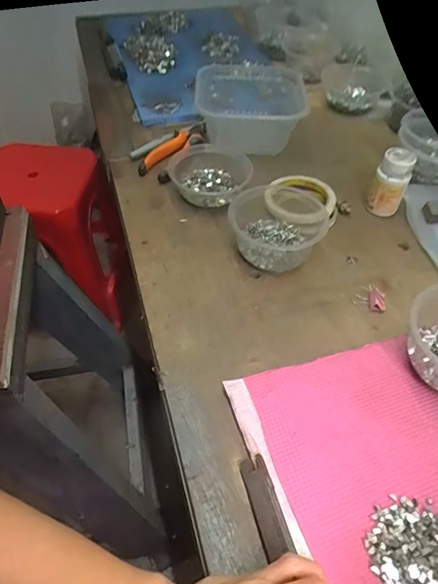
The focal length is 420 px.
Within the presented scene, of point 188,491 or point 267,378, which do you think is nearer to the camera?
point 188,491

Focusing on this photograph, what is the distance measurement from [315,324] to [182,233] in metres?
0.21

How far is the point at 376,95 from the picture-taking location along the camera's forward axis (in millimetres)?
767

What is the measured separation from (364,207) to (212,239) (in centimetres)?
22.6

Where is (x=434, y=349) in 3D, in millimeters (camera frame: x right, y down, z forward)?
(216, 58, 426)

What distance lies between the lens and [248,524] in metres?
0.34

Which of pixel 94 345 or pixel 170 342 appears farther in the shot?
pixel 94 345

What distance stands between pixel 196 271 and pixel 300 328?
144 millimetres

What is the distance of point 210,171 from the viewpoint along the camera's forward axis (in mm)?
619

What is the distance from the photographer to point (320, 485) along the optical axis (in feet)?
1.16

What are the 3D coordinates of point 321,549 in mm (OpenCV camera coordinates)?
(79, 197, 324)

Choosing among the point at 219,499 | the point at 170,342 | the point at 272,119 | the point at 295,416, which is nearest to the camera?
the point at 219,499

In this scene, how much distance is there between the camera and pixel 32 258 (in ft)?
2.07

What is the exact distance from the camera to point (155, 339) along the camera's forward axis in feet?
1.49

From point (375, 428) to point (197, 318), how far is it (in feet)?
0.69

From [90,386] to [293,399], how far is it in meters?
0.89

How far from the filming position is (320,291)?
49.8cm

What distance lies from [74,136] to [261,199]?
1.21 m

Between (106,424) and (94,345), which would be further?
(106,424)

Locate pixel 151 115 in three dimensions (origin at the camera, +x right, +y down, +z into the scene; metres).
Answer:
(-0.118, -0.309, 0.741)

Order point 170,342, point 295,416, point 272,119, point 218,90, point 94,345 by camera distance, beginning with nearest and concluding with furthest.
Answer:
1. point 295,416
2. point 170,342
3. point 272,119
4. point 218,90
5. point 94,345

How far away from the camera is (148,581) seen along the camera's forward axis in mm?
298

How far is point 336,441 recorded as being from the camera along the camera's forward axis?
37.6 cm
